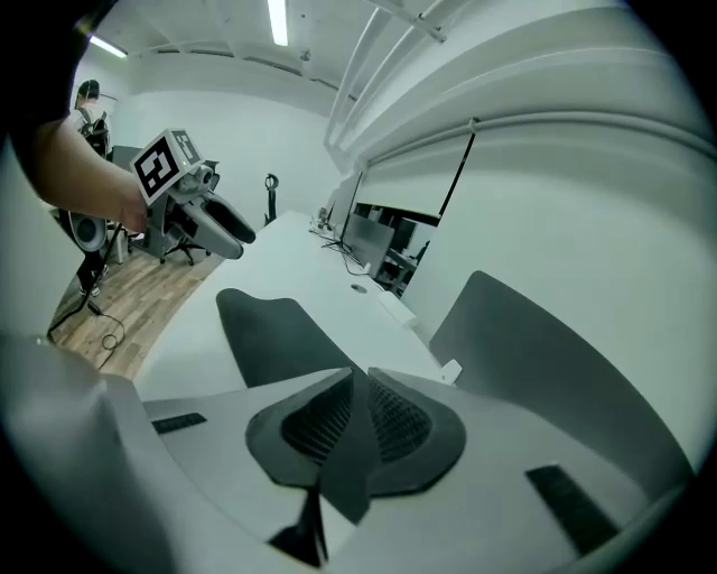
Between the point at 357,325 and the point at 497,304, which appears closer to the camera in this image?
the point at 497,304

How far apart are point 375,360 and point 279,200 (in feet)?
10.391

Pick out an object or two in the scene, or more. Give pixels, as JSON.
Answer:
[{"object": "mat", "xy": [348, 448]}]

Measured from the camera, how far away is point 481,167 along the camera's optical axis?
24.24 inches

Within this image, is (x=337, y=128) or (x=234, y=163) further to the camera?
(x=234, y=163)

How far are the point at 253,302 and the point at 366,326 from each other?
0.288 m

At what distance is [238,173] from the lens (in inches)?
85.73

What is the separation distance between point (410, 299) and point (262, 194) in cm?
300.9

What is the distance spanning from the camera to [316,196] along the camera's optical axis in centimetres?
279.5

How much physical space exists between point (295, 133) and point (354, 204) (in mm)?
1760

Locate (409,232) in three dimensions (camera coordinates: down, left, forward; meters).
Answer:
(-0.679, -0.626, 2.099)

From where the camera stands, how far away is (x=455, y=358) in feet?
1.124

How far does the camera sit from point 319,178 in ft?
8.817

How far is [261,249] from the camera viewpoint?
660 millimetres

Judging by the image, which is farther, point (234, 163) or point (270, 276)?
point (234, 163)

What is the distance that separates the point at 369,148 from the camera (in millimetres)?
1671

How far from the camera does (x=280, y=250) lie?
73.1 centimetres

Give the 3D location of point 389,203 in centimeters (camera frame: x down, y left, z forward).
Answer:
(-72.3, -24.8, 140.5)
